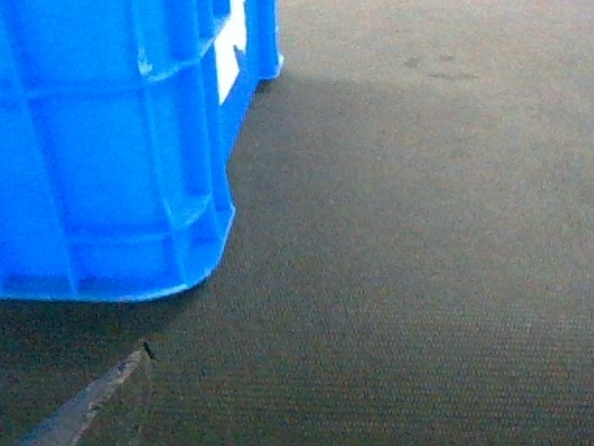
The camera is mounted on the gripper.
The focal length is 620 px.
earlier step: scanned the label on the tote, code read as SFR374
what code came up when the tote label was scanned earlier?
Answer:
SFR374
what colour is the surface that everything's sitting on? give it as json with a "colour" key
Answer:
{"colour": "dark grey"}
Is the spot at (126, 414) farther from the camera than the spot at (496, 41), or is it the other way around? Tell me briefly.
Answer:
The spot at (496, 41) lies farther out.
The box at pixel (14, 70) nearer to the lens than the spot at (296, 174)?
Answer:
Yes.
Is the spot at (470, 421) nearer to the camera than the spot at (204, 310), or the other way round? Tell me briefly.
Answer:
The closer one is the spot at (470, 421).
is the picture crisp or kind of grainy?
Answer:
pretty grainy and a bit soft
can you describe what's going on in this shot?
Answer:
a blue plastic crate with a white patch on its side sits at the upper left on a dark, textured surface. a thin pointed thing, probably part of the gripper, pokes in from the bottom left corner. the rest of the surface is mostly empty.
